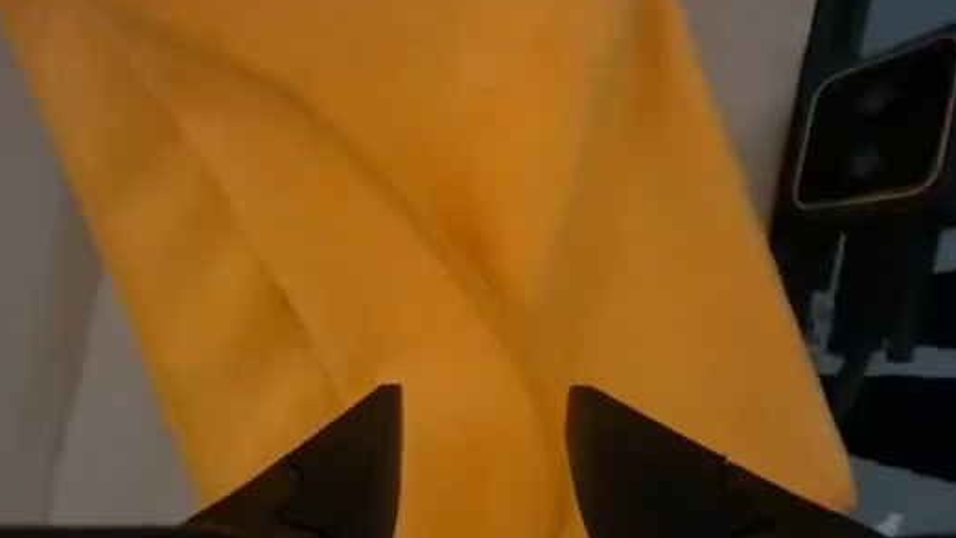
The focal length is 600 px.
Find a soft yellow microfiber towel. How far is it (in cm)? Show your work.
Location: (402, 166)
Edge pixels: (145, 359), (717, 122)
Apparent size = sqrt((717 - 145)**2 + (359 - 122)**2) = 619 px
True size ~ 17.5 cm
Distance = focal length * true size / apparent size = 600 * 17.5 / 619 = 17.0 cm
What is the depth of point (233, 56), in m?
0.15
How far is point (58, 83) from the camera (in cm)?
15.1
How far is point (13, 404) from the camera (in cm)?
15.4
